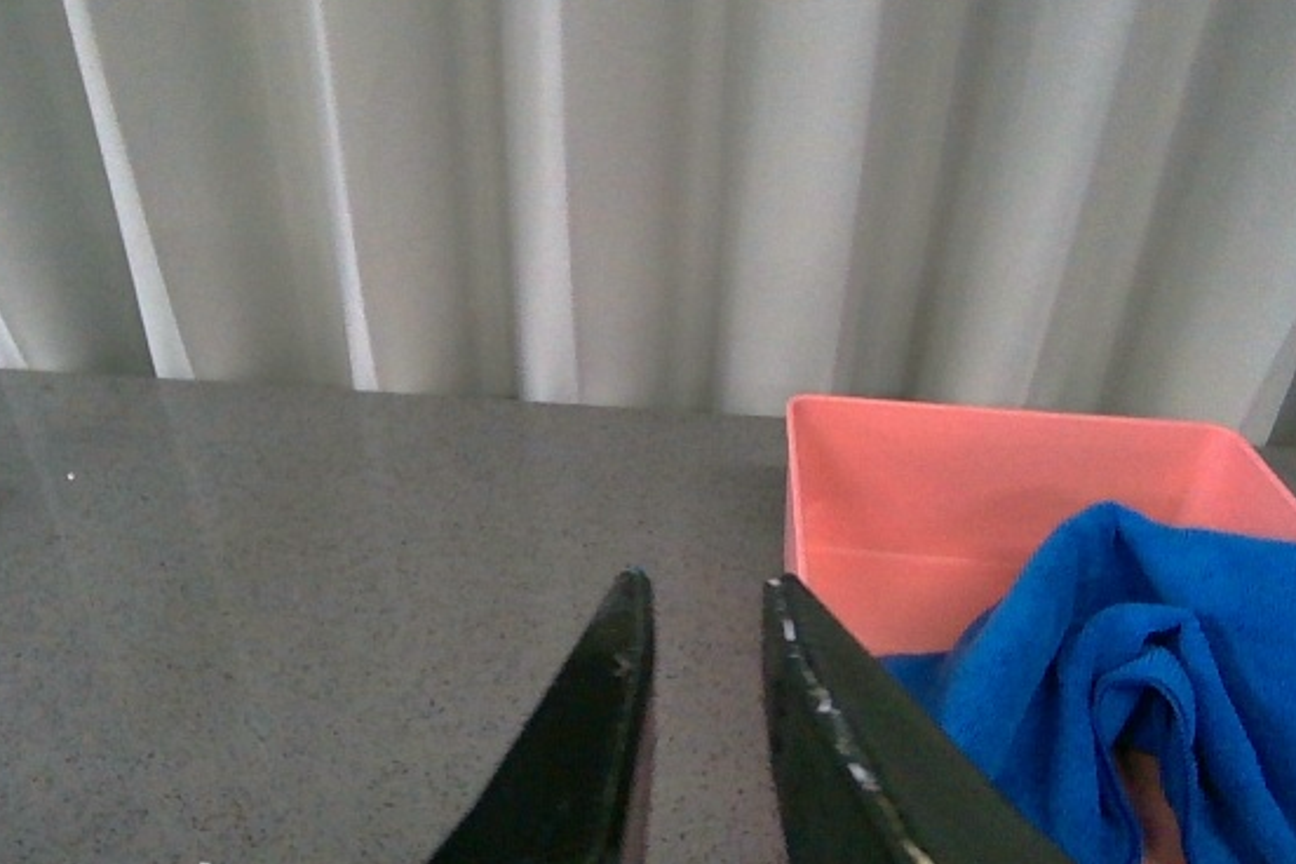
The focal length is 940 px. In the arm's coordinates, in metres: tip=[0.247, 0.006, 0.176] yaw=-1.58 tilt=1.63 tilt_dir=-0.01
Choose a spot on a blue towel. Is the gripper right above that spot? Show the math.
Blue towel: at (1200, 649)
Spot straight below the gripper: below the picture
Gap right in the picture ≈ 0.239 m
Gap up in the picture ≈ 0.225 m
Picture right, in the arm's axes = (cos(yaw), sin(yaw)) = (cos(-1.58), sin(-1.58)) = (-0.009, -1.000)
Picture up, in the arm's axes = (-sin(yaw), cos(yaw)) = (1.000, -0.009)
Move = gap right × picture right + gap up × picture up = 0.239 × (-0.009, -1.000) + 0.225 × (1.000, -0.009) = (0.223, -0.241) m
Target = tip + move = (0.247, 0.006) + (0.223, -0.241) = (0.470, -0.235) m
Distance to move = √(0.223² + (-0.241)²) = 0.328 m
Lined up (within 0.02 m)? 0.328 ≥ 0.02, so no
